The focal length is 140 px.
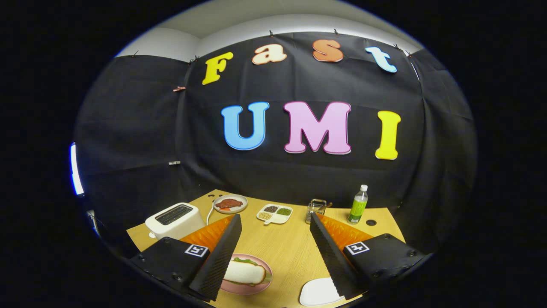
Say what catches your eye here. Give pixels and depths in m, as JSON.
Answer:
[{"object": "toaster", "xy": [174, 220], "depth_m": 0.299}, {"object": "table", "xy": [290, 252], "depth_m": 0.358}]

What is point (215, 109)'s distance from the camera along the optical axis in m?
0.865

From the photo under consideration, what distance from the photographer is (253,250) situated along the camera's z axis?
375mm

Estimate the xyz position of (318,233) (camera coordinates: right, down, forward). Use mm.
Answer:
(40, 82, 103)

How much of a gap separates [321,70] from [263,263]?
0.986 meters

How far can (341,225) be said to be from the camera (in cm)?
10.0

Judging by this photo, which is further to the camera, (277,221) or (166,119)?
(166,119)

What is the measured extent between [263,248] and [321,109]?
2.435 feet

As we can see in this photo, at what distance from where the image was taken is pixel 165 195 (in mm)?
833

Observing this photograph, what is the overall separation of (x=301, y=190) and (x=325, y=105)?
0.536 meters

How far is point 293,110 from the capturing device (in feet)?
2.267

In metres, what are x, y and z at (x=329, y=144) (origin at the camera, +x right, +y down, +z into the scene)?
(0.278, -0.058, 0.654)

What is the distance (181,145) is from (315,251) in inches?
47.28

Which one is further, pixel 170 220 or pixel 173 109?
pixel 173 109

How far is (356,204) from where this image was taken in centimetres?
47.2

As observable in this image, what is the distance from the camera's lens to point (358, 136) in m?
0.598

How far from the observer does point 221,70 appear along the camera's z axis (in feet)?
2.672
